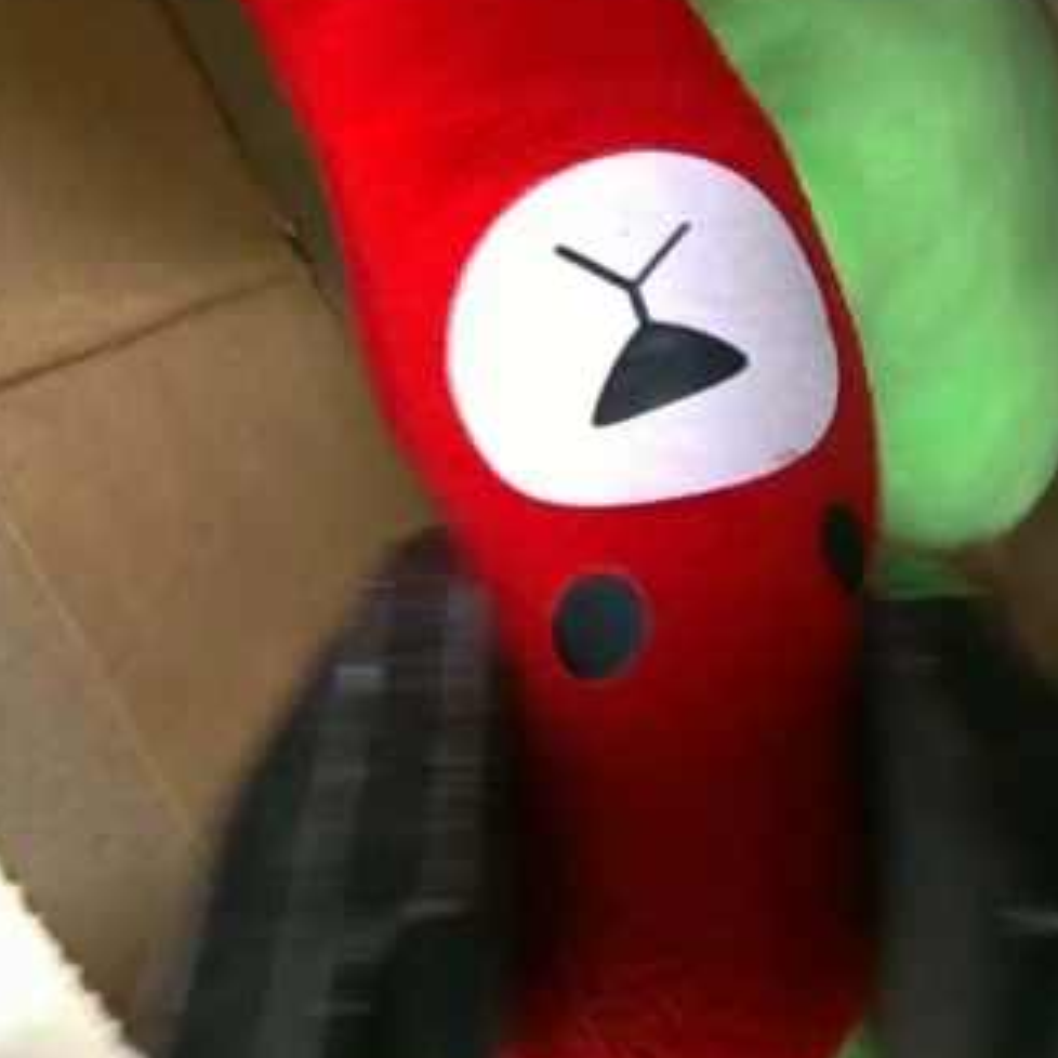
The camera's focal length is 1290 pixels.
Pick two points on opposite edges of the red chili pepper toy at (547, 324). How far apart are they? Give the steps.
True size ≈ 3.1 cm
Opposite edges: (377, 385), (811, 230)
Size in the image = √((811 − 377)² + (385 − 230)²) = 461 px
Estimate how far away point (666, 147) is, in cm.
8.3
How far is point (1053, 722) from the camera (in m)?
0.07
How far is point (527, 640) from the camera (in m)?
0.08
